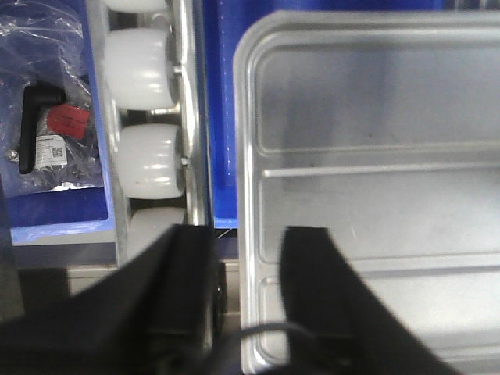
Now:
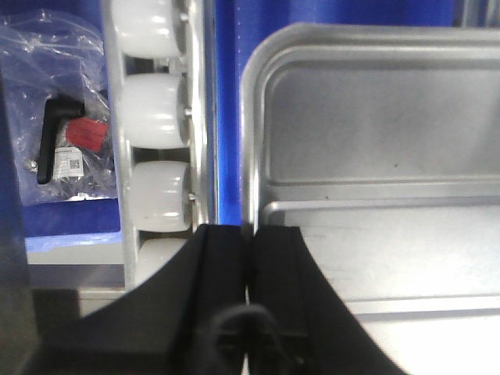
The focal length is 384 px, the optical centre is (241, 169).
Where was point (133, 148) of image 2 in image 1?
[120, 109]
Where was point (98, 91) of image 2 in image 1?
[79, 77]
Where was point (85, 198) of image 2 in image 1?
[70, 187]
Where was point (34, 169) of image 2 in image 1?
[15, 158]
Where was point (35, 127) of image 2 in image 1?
[14, 116]
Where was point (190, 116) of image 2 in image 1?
[179, 73]
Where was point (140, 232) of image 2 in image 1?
[130, 200]
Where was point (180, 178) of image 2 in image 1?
[171, 141]
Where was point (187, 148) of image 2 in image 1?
[178, 111]
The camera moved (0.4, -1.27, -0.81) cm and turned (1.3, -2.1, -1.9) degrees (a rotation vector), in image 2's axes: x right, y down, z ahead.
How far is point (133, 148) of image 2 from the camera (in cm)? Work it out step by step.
In image 1: (120, 109)
Lens distortion: small
Without the rotation = (120, 109) rotated by (-1.3, 2.1, 1.9) degrees = (138, 115)
Parallax in y = 115 − 148 = -33 px
Pixels from centre = 115 − 169 = -54 px
Depth = (focal length × move down − pixels from centre × move ahead) ÷ parallax = (384 × (-1.27) − (-54) × (-0.81)) ÷ (-33) = (-487.68 − 43.74) ÷ (-33) = -531.42 ÷ (-33) = 16.1 cm
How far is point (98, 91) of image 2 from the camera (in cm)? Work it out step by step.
In image 1: (79, 77)
Lens distortion: small
Without the rotation = (79, 77) rotated by (-1.3, 2.1, 1.9) degrees = (99, 82)
Parallax in y = 82 − 91 = -9 px, too small to triangulate
Depth by eye ≈ 59.3 cm
